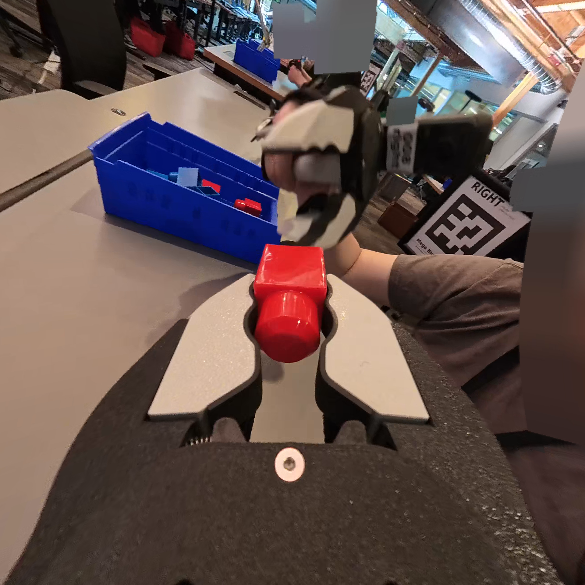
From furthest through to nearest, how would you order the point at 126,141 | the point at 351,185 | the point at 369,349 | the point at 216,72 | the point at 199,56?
the point at 199,56, the point at 216,72, the point at 126,141, the point at 351,185, the point at 369,349

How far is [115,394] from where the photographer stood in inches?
2.60

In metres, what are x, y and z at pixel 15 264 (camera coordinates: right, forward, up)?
(-0.322, 0.285, 0.033)

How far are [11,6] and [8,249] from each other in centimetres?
418.2

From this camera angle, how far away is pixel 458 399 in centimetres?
6.7

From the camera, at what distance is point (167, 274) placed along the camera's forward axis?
14.72 inches

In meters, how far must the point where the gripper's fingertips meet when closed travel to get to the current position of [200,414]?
0.094

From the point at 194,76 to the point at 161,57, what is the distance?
3658 millimetres

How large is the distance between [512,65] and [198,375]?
719.5 cm

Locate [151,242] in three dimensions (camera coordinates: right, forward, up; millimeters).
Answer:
(-229, 399, 80)

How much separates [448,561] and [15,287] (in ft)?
1.332

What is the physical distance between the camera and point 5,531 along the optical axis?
17.1 cm

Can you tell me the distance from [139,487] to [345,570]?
3.8 cm

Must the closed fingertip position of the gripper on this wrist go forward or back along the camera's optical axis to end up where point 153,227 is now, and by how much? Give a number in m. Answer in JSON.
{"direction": "forward", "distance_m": 0.271}

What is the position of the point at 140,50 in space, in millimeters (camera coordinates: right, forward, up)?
(-2104, 3394, 3343)

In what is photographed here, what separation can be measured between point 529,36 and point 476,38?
0.747 m

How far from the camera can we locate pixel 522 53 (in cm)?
409.2

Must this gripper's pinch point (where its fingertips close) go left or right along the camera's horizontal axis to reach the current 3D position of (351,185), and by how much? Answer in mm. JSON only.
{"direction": "right", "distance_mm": 53}

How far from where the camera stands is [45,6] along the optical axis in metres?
0.770

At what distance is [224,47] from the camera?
5.750 feet

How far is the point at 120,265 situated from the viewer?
13.63 inches

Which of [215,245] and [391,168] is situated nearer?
[391,168]

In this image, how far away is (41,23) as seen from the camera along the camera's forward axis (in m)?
2.058

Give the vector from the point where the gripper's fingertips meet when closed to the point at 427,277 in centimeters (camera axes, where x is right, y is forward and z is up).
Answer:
(22.7, 26.7, 1.7)

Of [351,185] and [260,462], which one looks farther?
[351,185]

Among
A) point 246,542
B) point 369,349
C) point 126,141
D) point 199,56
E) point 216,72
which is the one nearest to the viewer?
point 246,542

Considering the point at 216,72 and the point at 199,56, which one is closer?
the point at 216,72
